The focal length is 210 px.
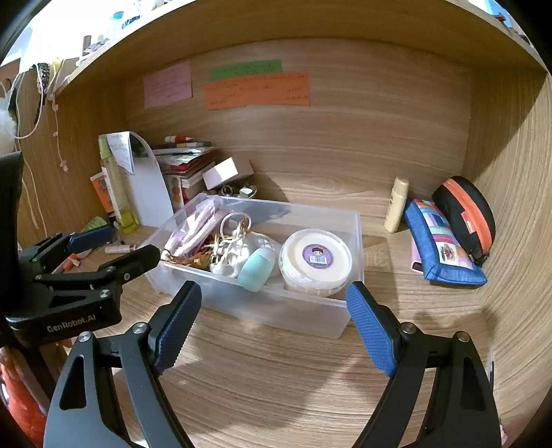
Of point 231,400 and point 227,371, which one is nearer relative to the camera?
point 231,400

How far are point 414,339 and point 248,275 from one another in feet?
0.466

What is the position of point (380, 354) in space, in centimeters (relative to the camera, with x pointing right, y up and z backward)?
(4.4, -5.0, -6.8)

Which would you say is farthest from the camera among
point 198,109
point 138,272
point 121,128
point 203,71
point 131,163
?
point 121,128

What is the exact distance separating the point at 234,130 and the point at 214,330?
0.352 metres

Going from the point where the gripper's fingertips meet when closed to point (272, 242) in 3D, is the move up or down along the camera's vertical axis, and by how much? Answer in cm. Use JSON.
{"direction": "up", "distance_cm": 2.3}

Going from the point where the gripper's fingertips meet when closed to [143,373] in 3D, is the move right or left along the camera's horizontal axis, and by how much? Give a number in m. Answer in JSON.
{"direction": "left", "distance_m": 0.043}

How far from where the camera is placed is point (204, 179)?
14.90 inches

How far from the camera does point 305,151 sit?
0.373 meters

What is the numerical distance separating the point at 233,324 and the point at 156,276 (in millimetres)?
115

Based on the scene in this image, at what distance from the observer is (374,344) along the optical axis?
75mm

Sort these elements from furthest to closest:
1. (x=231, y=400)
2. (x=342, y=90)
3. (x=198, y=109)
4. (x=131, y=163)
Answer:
1. (x=198, y=109)
2. (x=342, y=90)
3. (x=131, y=163)
4. (x=231, y=400)

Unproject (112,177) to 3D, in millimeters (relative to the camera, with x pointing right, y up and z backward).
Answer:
(-317, 105, -329)

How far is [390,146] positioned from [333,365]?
353 millimetres

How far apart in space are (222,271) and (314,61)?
35.5 cm

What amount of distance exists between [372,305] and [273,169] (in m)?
0.361

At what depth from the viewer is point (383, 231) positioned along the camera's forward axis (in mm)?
365

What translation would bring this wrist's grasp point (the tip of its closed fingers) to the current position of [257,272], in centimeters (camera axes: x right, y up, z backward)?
(-1.5, -0.1, -5.8)

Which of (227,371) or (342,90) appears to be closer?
(227,371)

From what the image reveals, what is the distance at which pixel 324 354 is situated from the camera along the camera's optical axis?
193mm

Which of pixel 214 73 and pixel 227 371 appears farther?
pixel 214 73

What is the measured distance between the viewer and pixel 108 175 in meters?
0.317

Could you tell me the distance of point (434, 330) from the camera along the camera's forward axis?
18.9 centimetres

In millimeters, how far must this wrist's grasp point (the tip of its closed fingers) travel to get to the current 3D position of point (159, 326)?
74

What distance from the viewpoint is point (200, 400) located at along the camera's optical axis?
0.492 ft

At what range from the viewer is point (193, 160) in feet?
1.116

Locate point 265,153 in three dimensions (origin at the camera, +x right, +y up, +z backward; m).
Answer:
(-0.014, 0.150, -0.396)
